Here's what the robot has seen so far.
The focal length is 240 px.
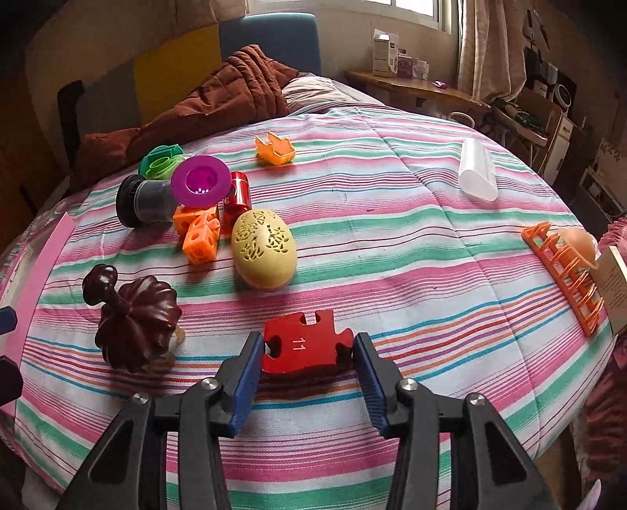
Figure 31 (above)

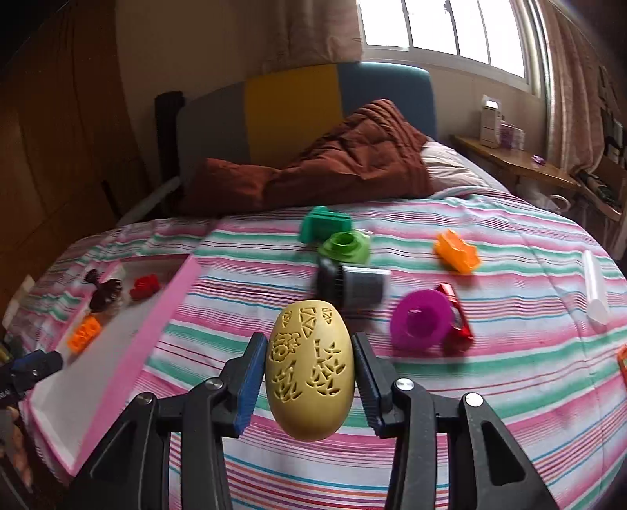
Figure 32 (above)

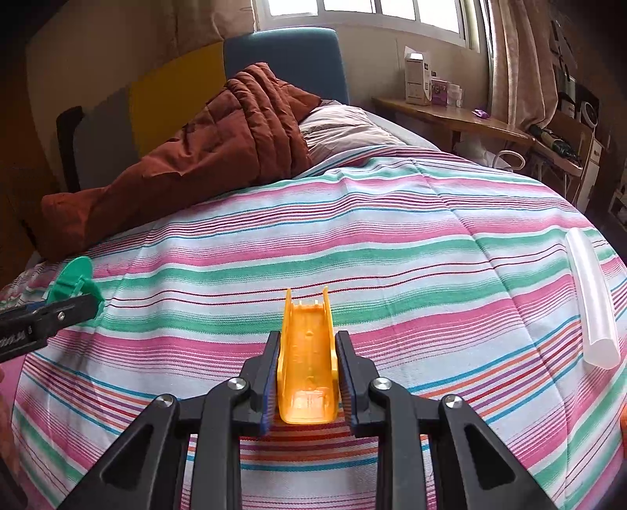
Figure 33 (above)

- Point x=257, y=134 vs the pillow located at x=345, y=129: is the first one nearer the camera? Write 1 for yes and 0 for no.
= 1
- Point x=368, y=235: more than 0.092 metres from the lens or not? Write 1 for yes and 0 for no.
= 1
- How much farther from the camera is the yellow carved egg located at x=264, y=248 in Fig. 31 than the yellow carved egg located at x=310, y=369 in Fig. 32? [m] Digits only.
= 0.048
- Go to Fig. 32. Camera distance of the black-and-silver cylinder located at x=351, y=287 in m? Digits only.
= 0.197
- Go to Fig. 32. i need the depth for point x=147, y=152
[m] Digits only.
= 1.151
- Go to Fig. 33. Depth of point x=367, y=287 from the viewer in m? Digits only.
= 0.151
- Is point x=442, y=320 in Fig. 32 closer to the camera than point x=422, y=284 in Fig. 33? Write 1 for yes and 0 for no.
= 0
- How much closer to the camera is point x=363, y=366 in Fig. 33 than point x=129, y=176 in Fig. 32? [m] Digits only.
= 1.000
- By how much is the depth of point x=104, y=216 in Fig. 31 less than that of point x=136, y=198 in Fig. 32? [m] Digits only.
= 0.932
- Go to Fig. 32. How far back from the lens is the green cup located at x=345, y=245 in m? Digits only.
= 0.245
